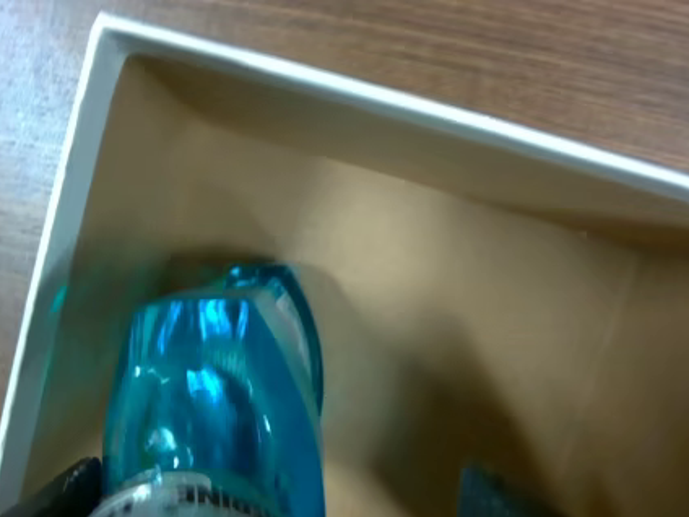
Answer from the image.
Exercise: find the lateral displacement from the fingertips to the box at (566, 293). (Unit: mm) Estimate: 109 mm to the right.
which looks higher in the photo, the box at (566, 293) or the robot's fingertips In the photo, the box at (566, 293) appears higher than the robot's fingertips.
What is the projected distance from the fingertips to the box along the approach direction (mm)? It's 122 mm.
